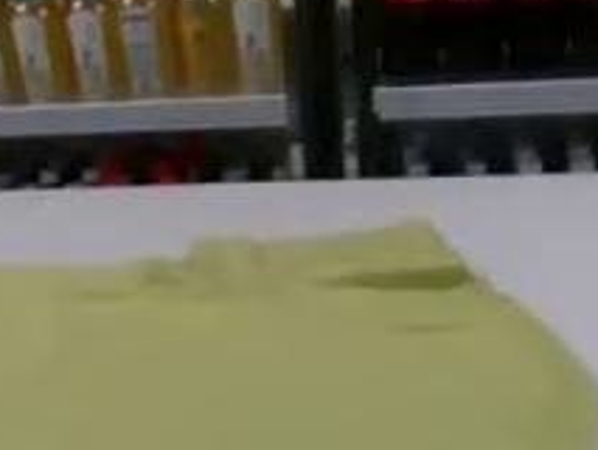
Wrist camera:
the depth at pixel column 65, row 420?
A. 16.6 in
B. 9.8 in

A

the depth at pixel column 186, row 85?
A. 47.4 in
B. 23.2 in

A

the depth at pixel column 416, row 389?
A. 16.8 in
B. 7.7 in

A

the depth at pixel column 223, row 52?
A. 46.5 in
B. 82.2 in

A

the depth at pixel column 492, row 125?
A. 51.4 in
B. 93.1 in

A

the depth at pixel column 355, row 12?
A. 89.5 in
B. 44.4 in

B

